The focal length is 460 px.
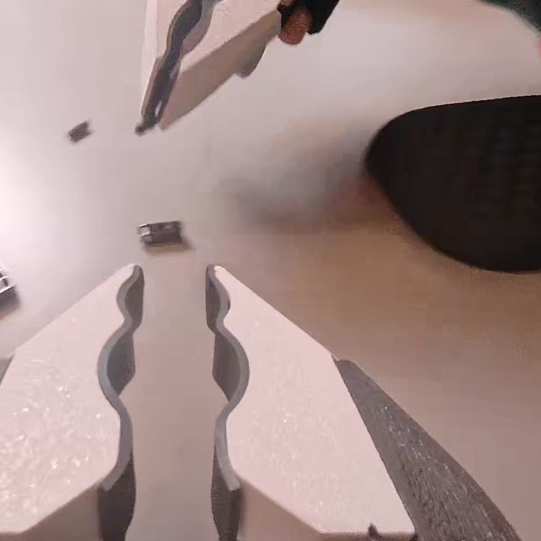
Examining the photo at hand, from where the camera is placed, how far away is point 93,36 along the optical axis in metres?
0.36

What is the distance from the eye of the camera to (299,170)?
30.2cm

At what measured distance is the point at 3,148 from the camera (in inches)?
10.16

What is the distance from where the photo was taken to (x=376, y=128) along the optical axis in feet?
1.14
